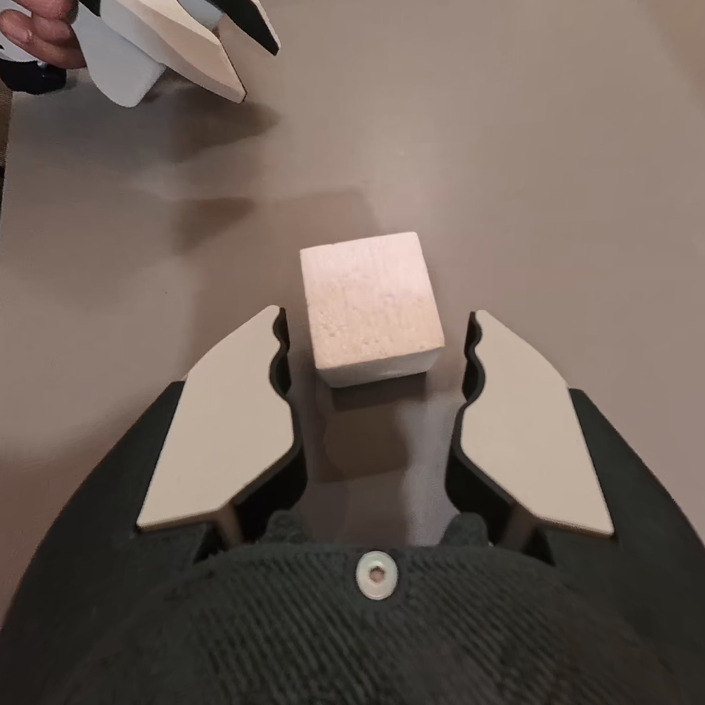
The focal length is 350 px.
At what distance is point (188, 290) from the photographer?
19.0 cm

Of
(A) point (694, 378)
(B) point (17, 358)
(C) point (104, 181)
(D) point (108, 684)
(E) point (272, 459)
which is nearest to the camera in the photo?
(D) point (108, 684)

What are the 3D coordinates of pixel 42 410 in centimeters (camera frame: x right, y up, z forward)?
(-14.3, -2.6, 17.9)

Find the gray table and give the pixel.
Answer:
[551, 163]

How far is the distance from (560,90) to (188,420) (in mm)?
282

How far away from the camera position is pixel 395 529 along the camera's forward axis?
15.7cm

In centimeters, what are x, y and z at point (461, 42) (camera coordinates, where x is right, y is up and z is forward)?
(7.5, 21.3, 22.3)

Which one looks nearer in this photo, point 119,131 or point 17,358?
point 17,358

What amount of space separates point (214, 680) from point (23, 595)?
0.110ft

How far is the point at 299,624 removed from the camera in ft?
0.160

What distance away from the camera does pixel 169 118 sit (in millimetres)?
219

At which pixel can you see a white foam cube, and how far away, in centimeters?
(370,304), 13.0 centimeters

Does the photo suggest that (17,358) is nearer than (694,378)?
No

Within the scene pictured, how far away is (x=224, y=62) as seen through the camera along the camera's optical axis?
6.21 inches

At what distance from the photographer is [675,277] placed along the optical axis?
17.5cm

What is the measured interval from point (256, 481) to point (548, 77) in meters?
0.290

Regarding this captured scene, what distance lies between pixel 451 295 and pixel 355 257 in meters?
0.069

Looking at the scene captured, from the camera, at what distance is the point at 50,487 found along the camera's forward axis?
0.559 ft

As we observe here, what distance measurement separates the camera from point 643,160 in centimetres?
19.3
